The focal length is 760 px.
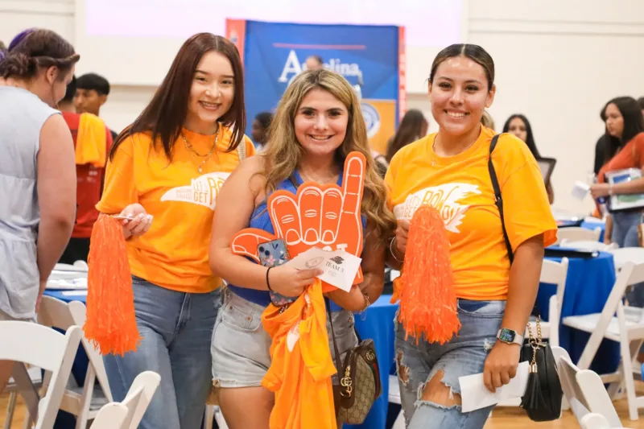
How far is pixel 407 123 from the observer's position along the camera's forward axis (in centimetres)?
505

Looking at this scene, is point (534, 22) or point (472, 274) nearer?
point (472, 274)

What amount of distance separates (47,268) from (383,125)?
611 centimetres

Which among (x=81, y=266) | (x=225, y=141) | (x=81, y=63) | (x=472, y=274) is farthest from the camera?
(x=81, y=63)

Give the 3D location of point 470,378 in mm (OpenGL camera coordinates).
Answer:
(358, -396, -1827)

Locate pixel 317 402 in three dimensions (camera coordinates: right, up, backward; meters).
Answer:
(-0.01, -0.46, -1.84)

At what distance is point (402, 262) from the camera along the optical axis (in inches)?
78.8

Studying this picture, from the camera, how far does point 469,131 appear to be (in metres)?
1.98

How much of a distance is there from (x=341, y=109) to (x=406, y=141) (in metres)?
3.14

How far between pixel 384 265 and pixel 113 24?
7.01 m

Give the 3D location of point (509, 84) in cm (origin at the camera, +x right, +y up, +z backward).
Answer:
(232, 161, -938)

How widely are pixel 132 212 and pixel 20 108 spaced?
651 millimetres

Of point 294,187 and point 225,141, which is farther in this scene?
point 225,141

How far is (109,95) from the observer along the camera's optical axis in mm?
8484

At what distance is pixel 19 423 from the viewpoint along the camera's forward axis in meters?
3.91

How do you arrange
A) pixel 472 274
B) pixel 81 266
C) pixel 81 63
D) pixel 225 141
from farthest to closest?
pixel 81 63 → pixel 81 266 → pixel 225 141 → pixel 472 274

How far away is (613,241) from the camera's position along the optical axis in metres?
5.71

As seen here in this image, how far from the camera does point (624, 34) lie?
9.52 m

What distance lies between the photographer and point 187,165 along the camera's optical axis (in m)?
2.20

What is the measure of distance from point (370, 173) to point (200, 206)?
494 mm

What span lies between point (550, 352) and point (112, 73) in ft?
24.3

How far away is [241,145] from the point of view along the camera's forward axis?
2.36 m

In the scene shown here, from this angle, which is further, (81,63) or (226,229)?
(81,63)
